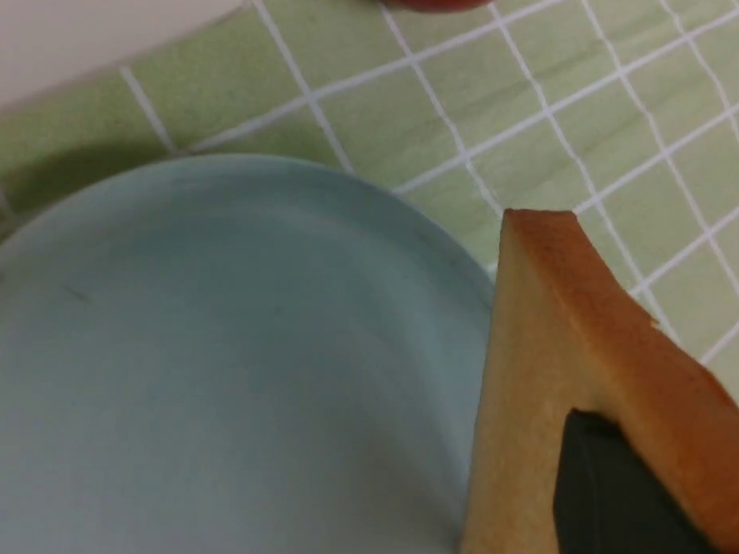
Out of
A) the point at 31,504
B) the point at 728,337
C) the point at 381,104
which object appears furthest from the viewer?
the point at 728,337

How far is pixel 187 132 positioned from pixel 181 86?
15 mm

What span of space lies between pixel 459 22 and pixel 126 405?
0.617ft

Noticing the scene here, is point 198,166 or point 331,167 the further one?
point 331,167

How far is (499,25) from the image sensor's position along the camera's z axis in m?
0.289

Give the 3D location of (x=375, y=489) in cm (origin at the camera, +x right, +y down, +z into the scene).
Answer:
(0.2, 6.5, 22.0)

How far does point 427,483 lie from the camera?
22.8 centimetres

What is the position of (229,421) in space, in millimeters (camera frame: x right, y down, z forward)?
(-40, 41, 204)

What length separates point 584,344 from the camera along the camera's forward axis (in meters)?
0.121

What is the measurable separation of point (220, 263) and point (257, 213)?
0.063ft

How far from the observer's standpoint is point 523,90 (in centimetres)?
28.7

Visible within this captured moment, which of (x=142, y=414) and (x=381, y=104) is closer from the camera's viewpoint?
(x=142, y=414)

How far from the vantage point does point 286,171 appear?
21.6cm

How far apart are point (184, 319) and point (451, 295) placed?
0.290 ft

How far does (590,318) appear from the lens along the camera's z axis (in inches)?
4.96

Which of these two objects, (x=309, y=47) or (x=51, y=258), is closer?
(x=51, y=258)

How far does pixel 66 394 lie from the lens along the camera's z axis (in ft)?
0.612

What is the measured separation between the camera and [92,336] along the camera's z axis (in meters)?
0.192

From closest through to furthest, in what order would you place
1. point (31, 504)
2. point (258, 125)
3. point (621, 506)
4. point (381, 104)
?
point (621, 506) < point (31, 504) < point (258, 125) < point (381, 104)

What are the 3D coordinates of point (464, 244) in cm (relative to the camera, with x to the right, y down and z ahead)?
(3.2, -1.1, 23.7)

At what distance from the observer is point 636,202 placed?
0.992 ft

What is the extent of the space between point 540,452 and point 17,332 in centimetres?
13.2
